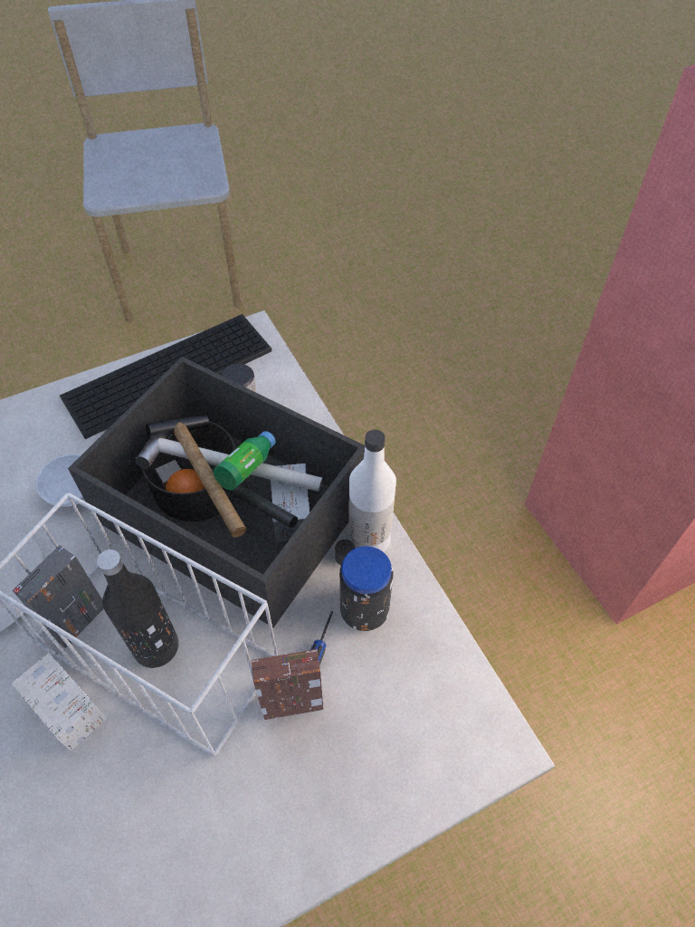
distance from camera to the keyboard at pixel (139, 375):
1.6 m
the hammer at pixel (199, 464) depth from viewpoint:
1.3 m
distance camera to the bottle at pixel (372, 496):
1.2 m
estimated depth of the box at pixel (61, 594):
1.1 m
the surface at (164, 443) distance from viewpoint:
1.3 m
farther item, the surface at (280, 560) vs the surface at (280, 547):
The surface at (280, 547)
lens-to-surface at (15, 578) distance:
1.3 m
